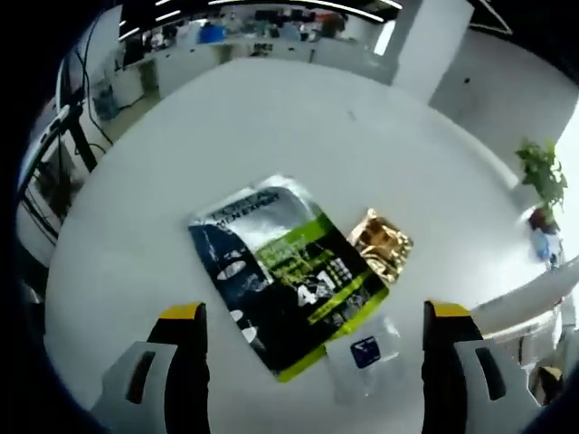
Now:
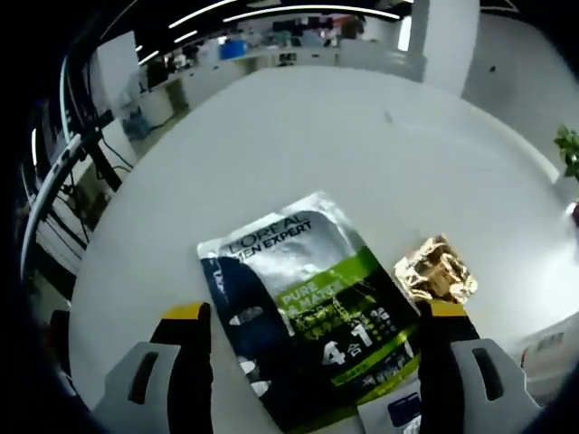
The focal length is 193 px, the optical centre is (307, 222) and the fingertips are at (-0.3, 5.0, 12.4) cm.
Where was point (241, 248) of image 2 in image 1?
[222, 215]
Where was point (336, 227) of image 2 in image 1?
[298, 199]
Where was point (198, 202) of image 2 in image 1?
[181, 178]
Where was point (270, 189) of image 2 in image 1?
[245, 168]
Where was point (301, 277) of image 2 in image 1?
[274, 236]
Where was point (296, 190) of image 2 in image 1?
[266, 170]
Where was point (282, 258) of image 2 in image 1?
[258, 222]
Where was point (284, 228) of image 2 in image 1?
[257, 199]
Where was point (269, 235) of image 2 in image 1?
[245, 205]
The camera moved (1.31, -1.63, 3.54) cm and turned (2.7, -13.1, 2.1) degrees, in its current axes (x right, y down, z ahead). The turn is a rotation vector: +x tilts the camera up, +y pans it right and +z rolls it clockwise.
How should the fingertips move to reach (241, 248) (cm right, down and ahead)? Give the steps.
Match in image 1: (222, 215)
Lens distortion: too large to triangulate
Depth ≈ 14.0 cm
Right of the camera ≈ -5.1 cm
Down from the camera ≈ 2.0 cm
From the fingertips = (right, down, depth) - fingertips = (-5.1, 2.0, 14.0) - (-0.3, 5.0, 12.4) = (-4.8, -3.0, 1.6) cm
Between the fingers? no
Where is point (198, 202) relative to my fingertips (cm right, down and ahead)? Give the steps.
Match in image 1: (181, 178)
Lens distortion: too large to triangulate
Depth ≈ 17.2 cm
Right of the camera ≈ -11.1 cm
Down from the camera ≈ -2.1 cm
From the fingertips = (right, down, depth) - fingertips = (-11.1, -2.1, 17.2) - (-0.3, 5.0, 12.4) = (-10.8, -7.1, 4.8) cm
Between the fingers? no
